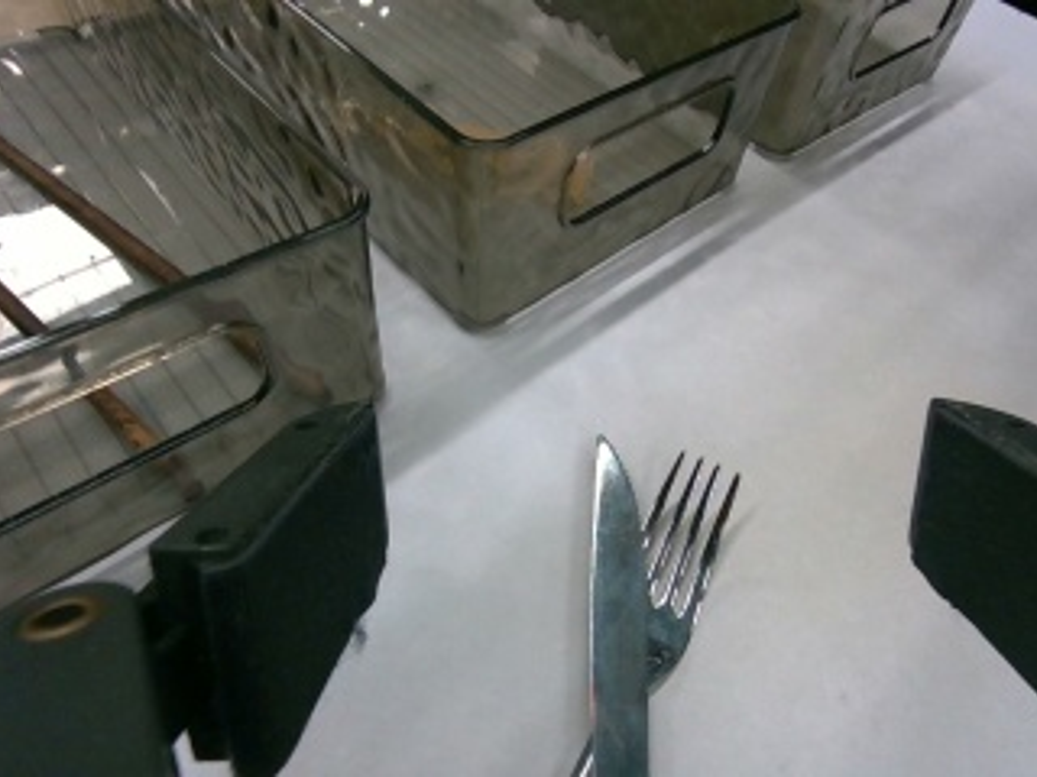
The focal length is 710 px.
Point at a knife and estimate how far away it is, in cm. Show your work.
Pixel: (617, 532)
Endpoints: (591, 607), (646, 607)
Span in pixels = 646 − 591 = 55 px
Real span ≈ 1.5 cm
Depth = focal length × real span / span in pixels = 710 × 1.5 / 55 = 19.4 cm
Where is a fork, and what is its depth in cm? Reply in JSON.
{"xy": [678, 584], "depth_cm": 19.8}
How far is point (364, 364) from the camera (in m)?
0.200
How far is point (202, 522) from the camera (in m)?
0.067
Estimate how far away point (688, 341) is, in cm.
25.4
